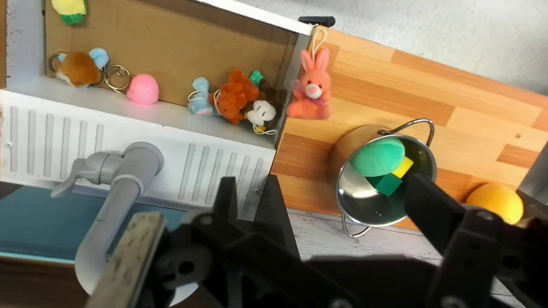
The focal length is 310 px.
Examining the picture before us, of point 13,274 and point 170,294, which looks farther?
point 13,274

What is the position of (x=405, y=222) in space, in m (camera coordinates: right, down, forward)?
(0.205, 0.107, 0.488)

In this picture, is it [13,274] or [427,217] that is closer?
[427,217]

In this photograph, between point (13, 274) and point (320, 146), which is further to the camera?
point (320, 146)

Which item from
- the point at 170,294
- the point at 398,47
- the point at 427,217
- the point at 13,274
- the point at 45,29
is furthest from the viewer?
the point at 398,47

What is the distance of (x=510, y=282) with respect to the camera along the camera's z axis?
0.394 ft

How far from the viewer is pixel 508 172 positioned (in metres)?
0.494

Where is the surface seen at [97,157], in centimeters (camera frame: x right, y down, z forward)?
(-18.9, 0.4, 33.8)

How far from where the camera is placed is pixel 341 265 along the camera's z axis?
92 mm

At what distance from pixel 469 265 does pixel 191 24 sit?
0.431 meters

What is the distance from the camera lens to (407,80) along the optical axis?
1.318ft

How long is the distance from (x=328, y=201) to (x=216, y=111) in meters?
0.207

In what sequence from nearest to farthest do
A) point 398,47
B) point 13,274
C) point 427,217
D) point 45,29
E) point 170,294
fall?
point 170,294 < point 427,217 < point 13,274 < point 45,29 < point 398,47

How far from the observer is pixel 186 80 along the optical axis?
45.4cm

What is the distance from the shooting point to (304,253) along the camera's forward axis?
361 millimetres

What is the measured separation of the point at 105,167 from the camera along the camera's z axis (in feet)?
1.089

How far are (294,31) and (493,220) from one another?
336mm

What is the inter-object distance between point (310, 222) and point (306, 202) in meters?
0.030

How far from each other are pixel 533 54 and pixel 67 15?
1.393 meters

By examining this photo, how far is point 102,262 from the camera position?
229 millimetres

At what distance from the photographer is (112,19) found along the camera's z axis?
413 millimetres

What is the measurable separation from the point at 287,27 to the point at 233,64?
0.350ft

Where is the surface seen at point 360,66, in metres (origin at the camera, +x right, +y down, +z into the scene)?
(0.107, -0.106, 0.382)
